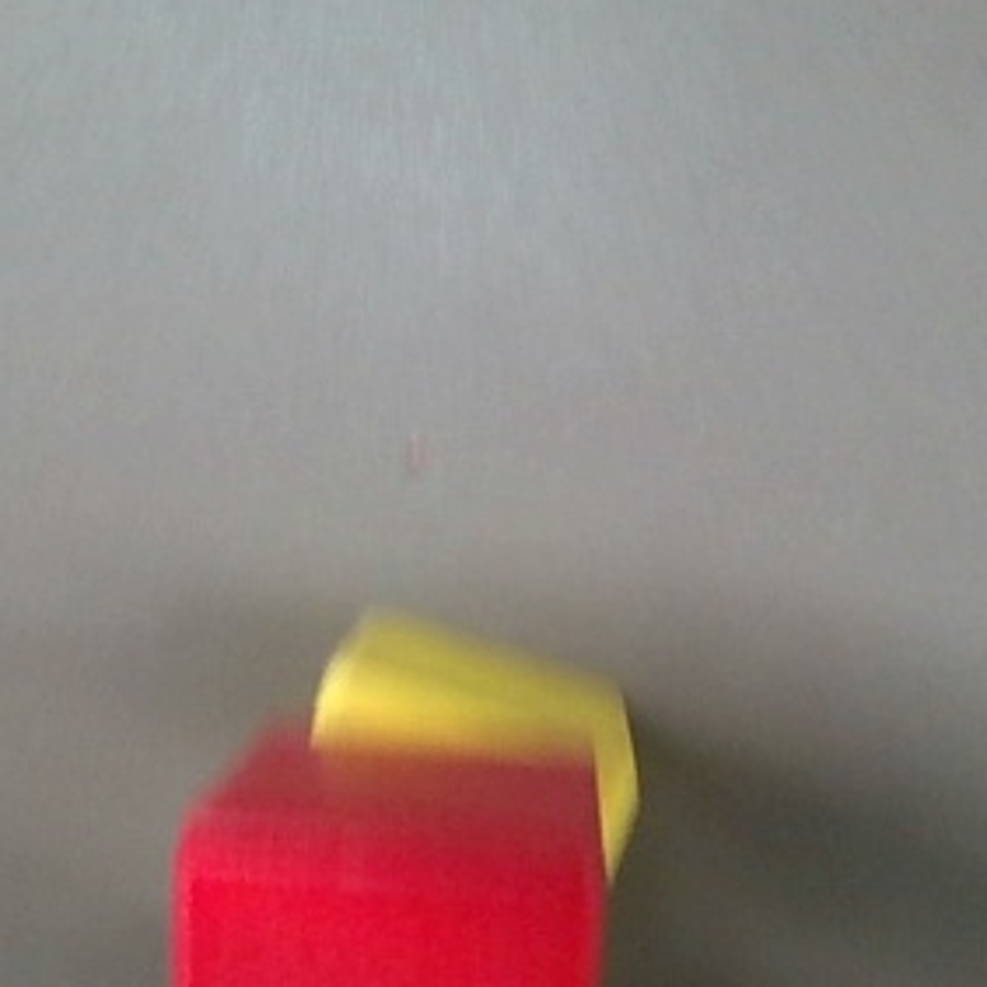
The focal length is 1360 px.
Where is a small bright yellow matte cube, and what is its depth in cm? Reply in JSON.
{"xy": [414, 680], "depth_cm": 22.2}
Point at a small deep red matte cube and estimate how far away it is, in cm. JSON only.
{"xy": [390, 908], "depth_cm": 15.9}
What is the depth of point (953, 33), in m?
0.223
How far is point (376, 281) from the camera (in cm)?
24.0
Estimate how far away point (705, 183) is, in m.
0.231
